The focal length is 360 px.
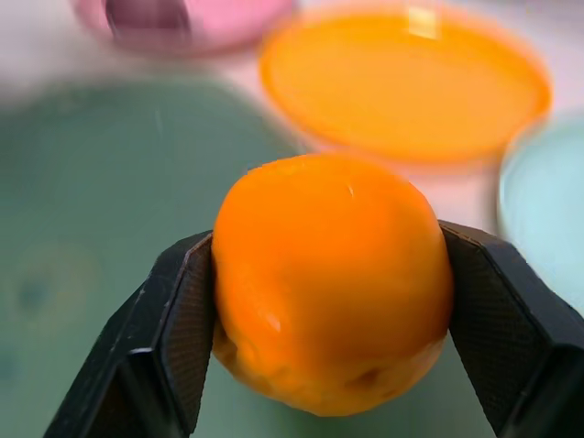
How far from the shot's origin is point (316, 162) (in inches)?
3.56

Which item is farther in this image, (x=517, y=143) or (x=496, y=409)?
(x=517, y=143)

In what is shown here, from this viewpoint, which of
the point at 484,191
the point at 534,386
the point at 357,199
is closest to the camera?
the point at 534,386

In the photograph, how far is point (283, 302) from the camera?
0.070 meters

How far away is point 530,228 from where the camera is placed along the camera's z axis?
0.577ft

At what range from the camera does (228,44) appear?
0.284 m

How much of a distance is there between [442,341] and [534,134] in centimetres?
18.7

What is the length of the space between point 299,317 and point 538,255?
149 mm

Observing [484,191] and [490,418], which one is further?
[484,191]

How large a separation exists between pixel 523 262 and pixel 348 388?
0.135 ft

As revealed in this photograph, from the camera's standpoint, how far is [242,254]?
7.6 centimetres

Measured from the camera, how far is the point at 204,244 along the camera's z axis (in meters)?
0.083

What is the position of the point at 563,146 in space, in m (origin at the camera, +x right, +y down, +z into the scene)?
(0.157, -0.042, 0.209)

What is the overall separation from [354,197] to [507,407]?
1.93 inches

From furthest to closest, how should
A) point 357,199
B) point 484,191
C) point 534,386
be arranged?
point 484,191 → point 357,199 → point 534,386

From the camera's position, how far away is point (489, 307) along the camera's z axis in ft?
0.224

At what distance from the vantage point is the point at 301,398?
0.073m

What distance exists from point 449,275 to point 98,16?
0.374 m

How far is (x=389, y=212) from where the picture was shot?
81 millimetres

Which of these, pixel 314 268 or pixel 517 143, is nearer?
pixel 314 268

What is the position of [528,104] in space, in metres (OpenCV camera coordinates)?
(0.154, -0.074, 0.236)

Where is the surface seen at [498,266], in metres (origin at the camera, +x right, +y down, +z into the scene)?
(0.038, 0.009, 0.067)

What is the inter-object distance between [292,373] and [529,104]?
9.90 inches
